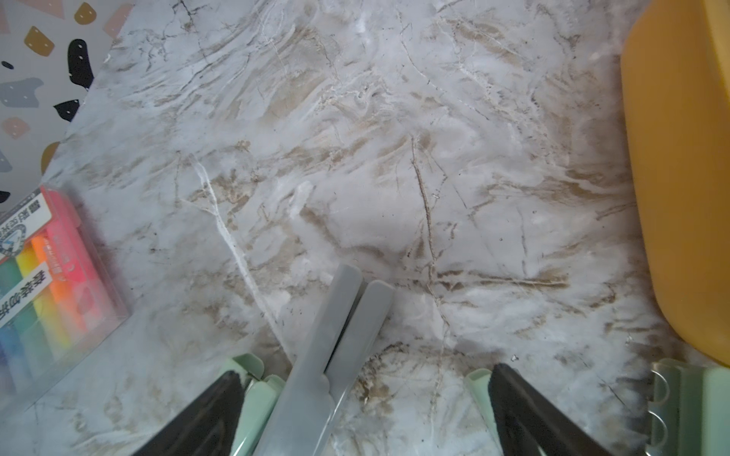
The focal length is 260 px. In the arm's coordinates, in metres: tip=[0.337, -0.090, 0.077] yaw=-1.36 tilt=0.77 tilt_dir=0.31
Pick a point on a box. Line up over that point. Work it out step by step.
Box: at (62, 309)
Going straight down, the gripper lands at: (372, 356)
Error right in the image ≈ -0.221 m
Error up in the image ≈ 0.029 m
Image right, in the arm's axes = (cos(yaw), sin(yaw)) = (cos(-1.36), sin(-1.36)) = (0.209, -0.978)
Image up, in the arm's axes = (-sin(yaw), cos(yaw)) = (0.978, 0.209)
Move = error right * image right + error up * image up = -0.221 * (0.209, -0.978) + 0.029 * (0.978, 0.209) = (-0.018, 0.222) m
New position = tip + move = (0.337, -0.090) + (-0.018, 0.222) = (0.319, 0.132) m
Distance to move = sqrt((-0.018)^2 + 0.222^2) = 0.223 m
Lined up before moving (within 0.02 m)? 0.223 >= 0.02, so no
